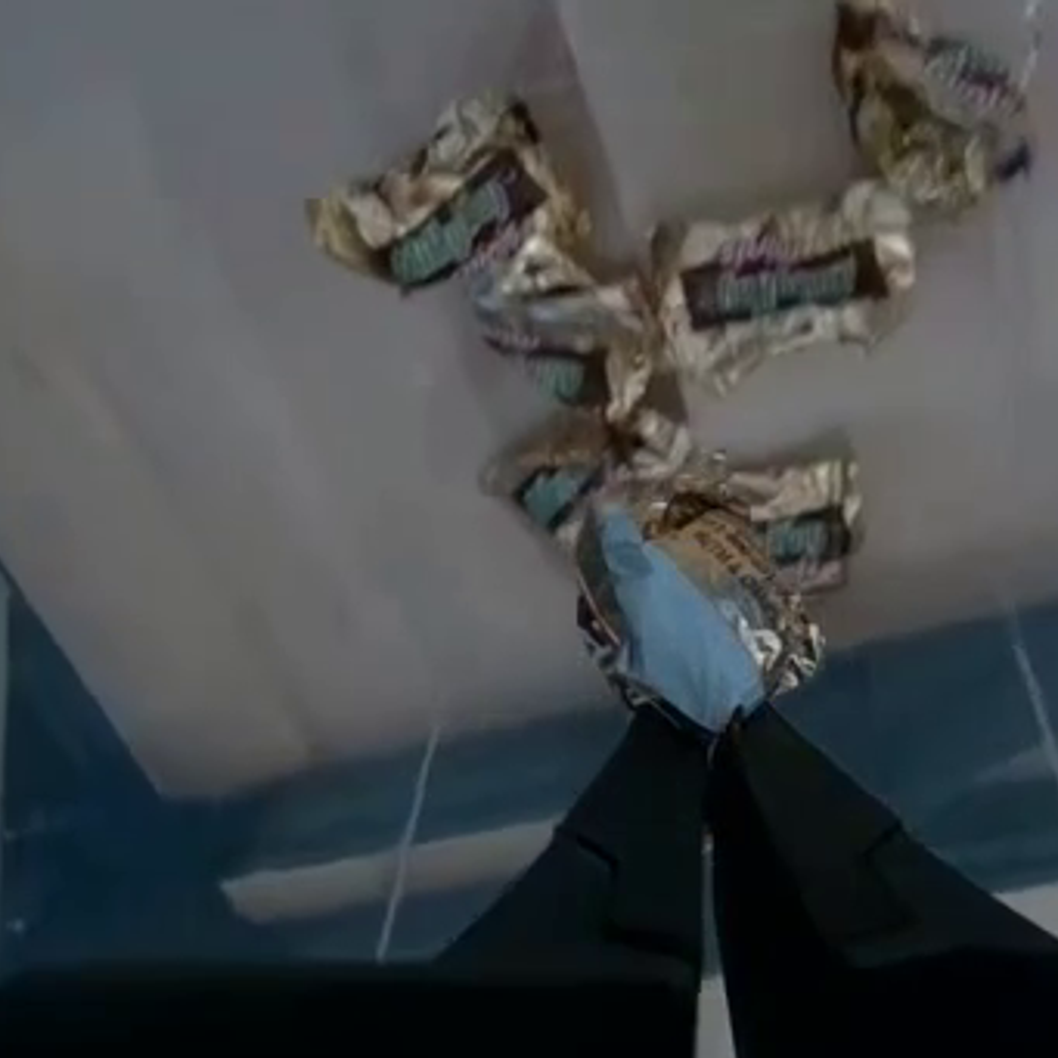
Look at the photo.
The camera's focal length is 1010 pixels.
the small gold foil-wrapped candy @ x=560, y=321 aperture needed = 2.5 centimeters
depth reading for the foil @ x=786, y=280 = 20.5 centimeters
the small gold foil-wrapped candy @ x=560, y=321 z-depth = 21.0 centimeters
